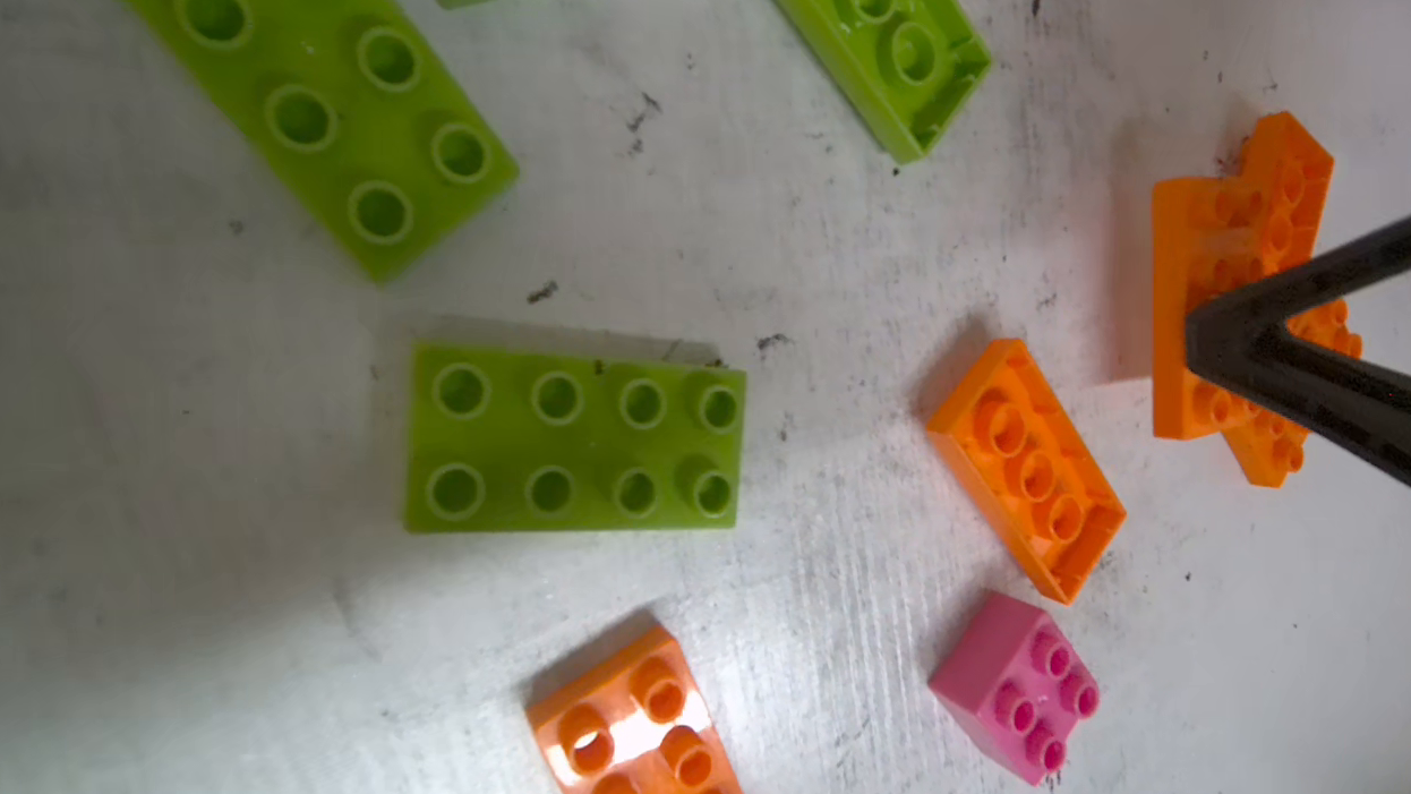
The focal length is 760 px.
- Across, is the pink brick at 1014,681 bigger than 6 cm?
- no
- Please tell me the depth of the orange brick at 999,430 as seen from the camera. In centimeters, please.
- 19.5 cm
